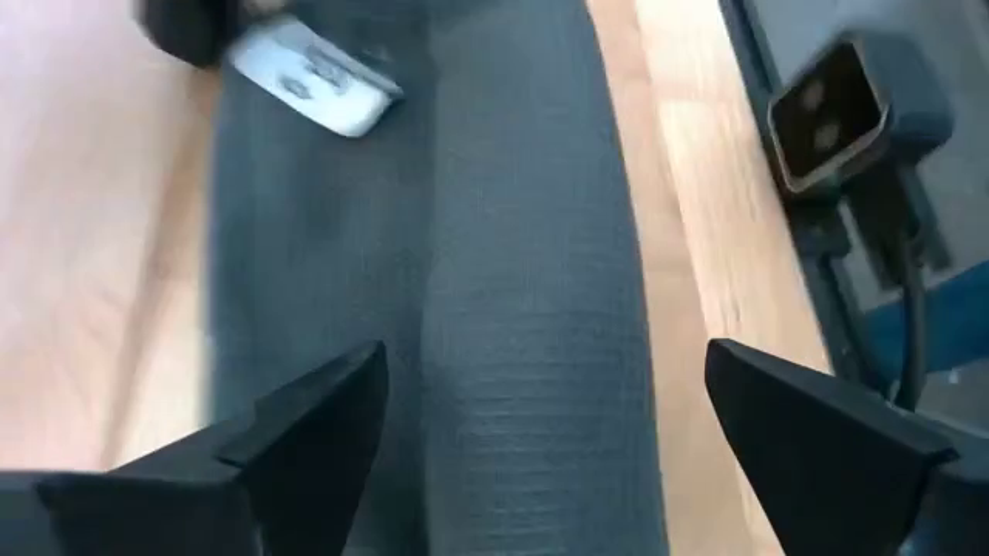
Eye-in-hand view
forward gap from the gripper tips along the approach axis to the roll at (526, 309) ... 2.3 centimeters.
